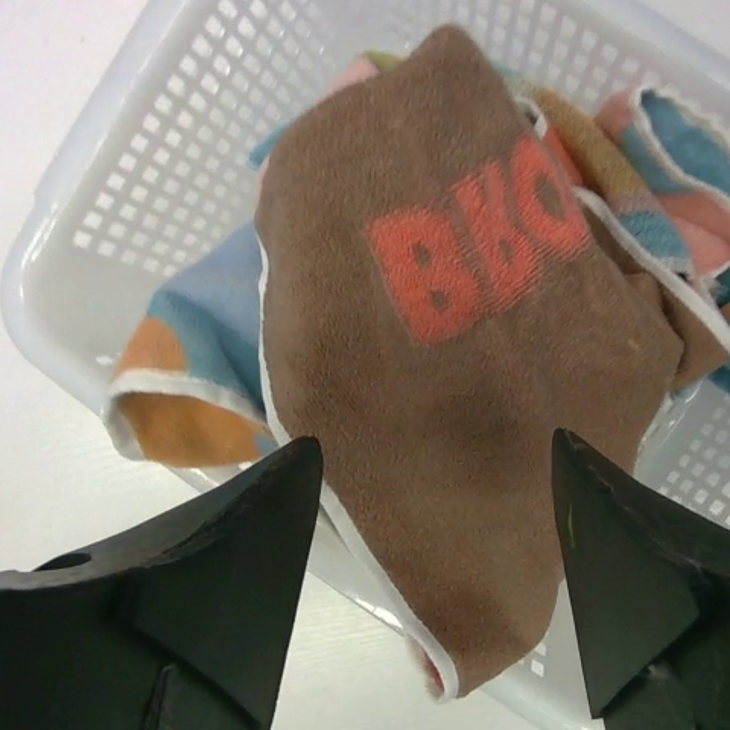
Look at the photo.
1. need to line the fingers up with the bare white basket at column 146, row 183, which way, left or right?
left
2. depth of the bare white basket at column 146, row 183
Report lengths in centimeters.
27.8 centimetres
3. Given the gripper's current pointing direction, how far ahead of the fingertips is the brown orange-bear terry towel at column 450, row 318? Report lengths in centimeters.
5.0 centimetres
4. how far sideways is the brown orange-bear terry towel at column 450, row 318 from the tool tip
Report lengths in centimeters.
0.4 centimetres to the right
